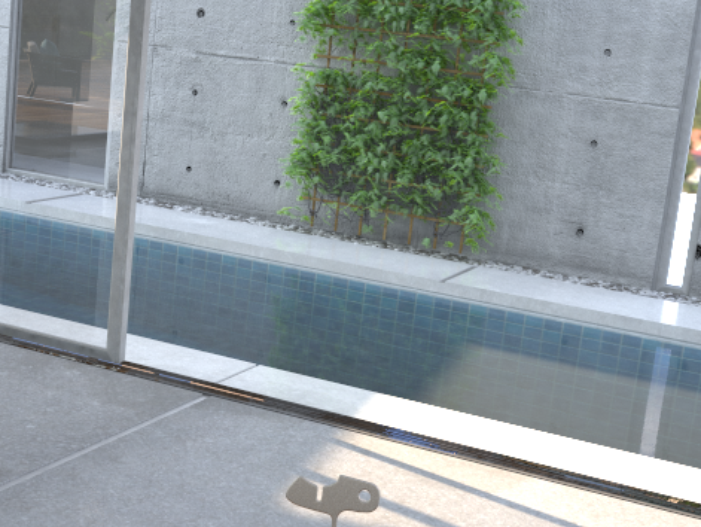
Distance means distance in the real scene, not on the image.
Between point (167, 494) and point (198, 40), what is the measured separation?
636cm

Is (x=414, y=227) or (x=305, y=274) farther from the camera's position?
(x=414, y=227)

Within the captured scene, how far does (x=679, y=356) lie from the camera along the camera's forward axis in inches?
308

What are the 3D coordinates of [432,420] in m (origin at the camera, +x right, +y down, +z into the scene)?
(0.36, 0.70, 5.89)

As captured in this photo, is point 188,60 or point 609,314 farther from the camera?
point 188,60

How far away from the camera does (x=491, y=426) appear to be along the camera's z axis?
19.4ft

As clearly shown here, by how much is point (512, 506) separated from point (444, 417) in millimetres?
1029

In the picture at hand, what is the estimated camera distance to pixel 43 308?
6316mm

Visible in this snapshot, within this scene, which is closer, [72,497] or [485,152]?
[72,497]

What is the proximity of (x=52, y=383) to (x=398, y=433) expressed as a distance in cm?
154

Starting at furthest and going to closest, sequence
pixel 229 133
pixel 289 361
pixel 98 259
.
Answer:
1. pixel 229 133
2. pixel 289 361
3. pixel 98 259

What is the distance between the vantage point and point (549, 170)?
9.46m

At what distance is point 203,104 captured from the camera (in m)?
10.5

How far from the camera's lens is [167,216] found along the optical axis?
10.1 metres

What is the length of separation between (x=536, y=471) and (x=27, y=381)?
7.33ft

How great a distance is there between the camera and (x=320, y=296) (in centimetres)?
833

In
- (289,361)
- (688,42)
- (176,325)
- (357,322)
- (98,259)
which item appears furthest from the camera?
(688,42)

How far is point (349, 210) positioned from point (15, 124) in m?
4.22

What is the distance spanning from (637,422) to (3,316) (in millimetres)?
3125

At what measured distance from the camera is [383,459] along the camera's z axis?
5.31 m

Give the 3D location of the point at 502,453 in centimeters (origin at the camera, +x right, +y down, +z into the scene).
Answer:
(63, 79, 556)

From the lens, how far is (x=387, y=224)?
9906 mm

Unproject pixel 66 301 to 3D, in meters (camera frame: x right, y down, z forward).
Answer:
(-1.36, 0.18, 6.26)
